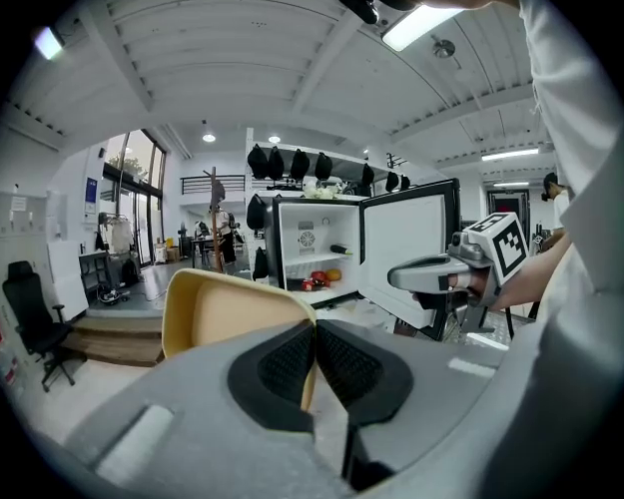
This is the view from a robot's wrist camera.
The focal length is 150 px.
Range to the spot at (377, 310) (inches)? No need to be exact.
Somewhere near 25in.
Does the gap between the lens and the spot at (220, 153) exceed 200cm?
yes
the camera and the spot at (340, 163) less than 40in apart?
no
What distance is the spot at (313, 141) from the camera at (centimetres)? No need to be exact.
Close to 413cm.
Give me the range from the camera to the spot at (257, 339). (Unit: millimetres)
Roughly 75mm.
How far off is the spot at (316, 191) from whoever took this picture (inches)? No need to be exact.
Approximately 26in.
